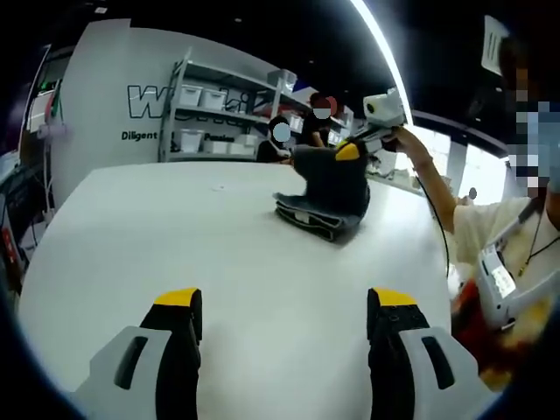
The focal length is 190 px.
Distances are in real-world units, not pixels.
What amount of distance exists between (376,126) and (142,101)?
8.570 feet

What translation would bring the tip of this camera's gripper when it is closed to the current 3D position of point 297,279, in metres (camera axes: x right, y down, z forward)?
(0.018, 0.027, 0.072)

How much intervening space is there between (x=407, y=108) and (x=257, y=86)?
345.0cm

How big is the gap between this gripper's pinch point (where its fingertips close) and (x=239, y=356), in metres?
0.065

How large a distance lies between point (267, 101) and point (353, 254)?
11.195 feet

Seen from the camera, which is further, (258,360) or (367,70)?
(367,70)

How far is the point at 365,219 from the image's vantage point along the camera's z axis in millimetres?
451

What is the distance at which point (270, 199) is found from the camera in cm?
47.1

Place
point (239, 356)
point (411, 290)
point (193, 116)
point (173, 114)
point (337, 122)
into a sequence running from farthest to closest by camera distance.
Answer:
point (337, 122) → point (193, 116) → point (173, 114) → point (411, 290) → point (239, 356)

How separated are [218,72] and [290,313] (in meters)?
2.528

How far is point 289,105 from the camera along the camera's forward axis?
317.8cm

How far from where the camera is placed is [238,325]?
125mm

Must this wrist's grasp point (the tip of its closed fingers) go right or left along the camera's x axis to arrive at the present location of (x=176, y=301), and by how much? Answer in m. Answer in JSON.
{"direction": "left", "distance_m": 0.056}

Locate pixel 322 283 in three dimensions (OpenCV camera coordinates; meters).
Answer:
(0.044, 0.082, 0.195)

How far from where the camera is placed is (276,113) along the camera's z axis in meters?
2.459

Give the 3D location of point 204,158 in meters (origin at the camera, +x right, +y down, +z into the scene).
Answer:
(-1.145, -0.740, 2.453)

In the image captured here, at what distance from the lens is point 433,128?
150.32 inches

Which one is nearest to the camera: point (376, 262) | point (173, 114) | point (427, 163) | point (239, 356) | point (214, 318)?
point (239, 356)

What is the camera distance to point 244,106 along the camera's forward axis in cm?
273.2

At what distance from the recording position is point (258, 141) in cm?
255.9

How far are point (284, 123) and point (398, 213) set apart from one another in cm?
152.1

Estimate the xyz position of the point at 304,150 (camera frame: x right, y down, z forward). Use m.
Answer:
(0.042, -0.121, 0.366)

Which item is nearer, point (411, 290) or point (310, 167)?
point (411, 290)

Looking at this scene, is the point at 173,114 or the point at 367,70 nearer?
the point at 173,114

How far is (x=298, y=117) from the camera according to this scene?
295.1cm

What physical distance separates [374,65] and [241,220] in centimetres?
375.1

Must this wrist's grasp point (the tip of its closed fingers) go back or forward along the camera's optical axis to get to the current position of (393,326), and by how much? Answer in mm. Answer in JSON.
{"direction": "back", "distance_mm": 61}
